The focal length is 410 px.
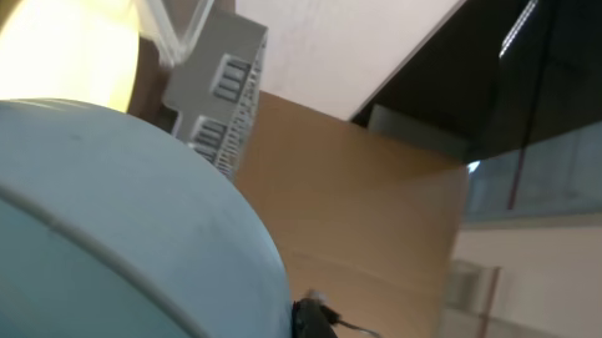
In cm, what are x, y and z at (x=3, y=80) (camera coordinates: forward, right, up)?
(21.5, -16.5, 4.9)

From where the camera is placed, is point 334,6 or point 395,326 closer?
point 334,6

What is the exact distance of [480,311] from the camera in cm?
264.9

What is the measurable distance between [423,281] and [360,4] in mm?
818

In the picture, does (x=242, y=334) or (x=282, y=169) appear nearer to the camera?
(x=242, y=334)

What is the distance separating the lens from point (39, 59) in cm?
24.5

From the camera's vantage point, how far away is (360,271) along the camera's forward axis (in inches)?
45.67

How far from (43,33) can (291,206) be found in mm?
943

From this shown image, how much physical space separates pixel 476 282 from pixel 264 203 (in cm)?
207.1

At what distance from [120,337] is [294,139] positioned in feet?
3.48

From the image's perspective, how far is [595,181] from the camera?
178.2 centimetres

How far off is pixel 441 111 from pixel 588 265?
1240 millimetres

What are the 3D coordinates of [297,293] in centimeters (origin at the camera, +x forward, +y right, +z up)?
(111.7, -1.1, -34.6)

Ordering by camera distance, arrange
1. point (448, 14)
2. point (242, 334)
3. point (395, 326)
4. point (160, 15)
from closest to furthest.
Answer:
point (242, 334), point (160, 15), point (448, 14), point (395, 326)

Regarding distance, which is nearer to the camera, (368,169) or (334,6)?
(334,6)

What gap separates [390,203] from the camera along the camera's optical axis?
119.9 cm

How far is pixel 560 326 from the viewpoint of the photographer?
2.04 metres

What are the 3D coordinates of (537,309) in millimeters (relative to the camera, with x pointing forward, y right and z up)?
(2176, 1253, -748)

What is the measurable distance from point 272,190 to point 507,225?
1.73m

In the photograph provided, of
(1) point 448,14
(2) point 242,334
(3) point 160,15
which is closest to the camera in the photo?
(2) point 242,334

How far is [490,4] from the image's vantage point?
0.74m

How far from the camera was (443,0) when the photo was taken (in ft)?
2.11

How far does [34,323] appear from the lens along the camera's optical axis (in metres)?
0.12
